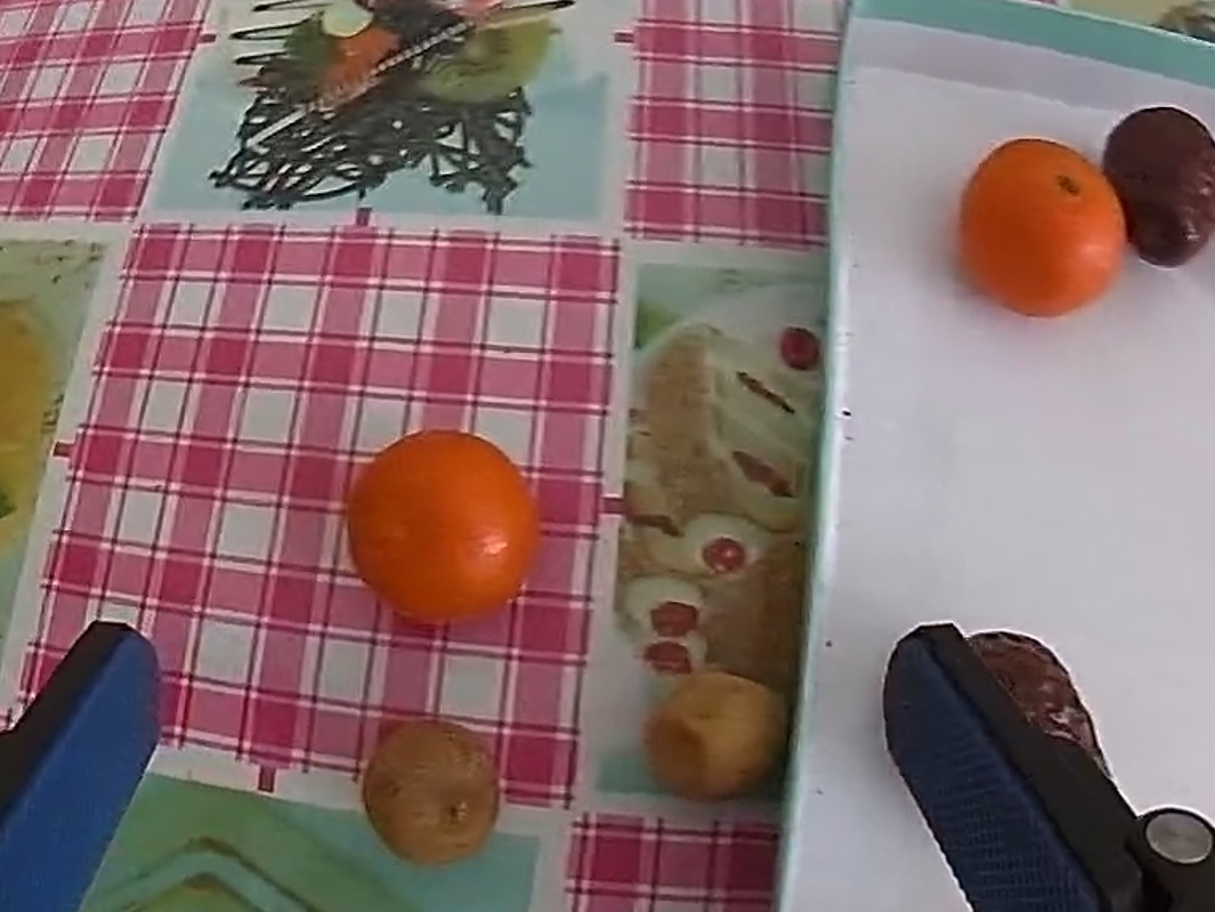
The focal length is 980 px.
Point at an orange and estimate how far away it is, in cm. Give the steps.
Position in the image: (443, 511)
Opposite edges: (347, 526), (538, 526)
Size in the image = 538 - 347 = 191 px
Actual size ≈ 3.4 cm
Depth = focal length × actual size / size in the image = 980 × 3.4 / 191 = 17.4 cm
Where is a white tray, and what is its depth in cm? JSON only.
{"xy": [1198, 483], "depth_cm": 17.7}
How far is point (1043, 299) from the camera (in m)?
0.18
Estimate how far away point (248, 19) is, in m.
0.26
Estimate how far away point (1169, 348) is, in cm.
19.0
